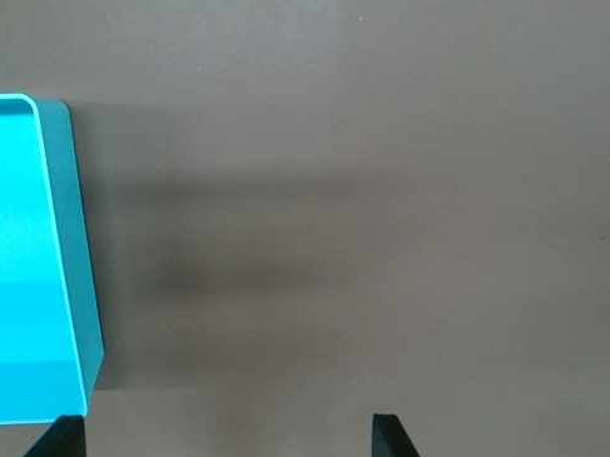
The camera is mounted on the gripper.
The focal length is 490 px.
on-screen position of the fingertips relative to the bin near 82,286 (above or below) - below
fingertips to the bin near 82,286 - 387 mm
